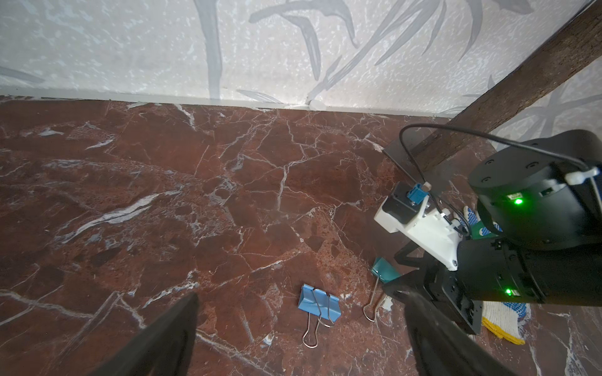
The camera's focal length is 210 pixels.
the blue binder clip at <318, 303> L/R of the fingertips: Right
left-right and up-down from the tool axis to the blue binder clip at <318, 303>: Right 23mm / down 149mm
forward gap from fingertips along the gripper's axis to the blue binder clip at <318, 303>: 108mm
